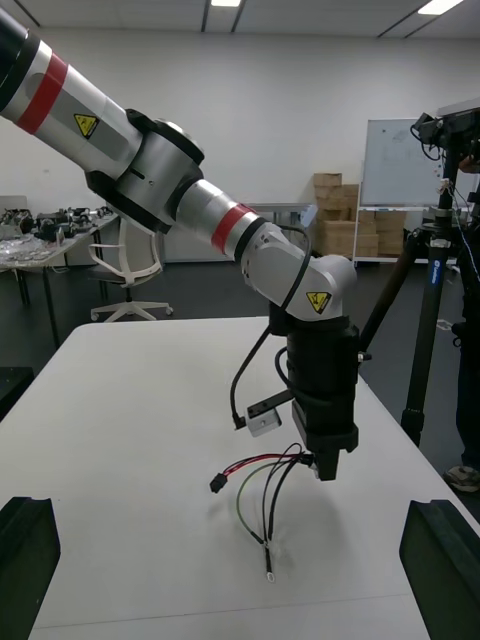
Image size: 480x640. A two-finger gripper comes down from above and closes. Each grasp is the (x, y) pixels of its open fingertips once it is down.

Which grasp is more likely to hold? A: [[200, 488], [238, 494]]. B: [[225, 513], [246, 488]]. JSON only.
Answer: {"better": "A", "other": "misses"}

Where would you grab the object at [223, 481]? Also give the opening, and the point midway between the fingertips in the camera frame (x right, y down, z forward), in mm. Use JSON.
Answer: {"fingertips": [[198, 487], [239, 499]], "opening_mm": 62, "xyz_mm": [-22, 237, 539]}

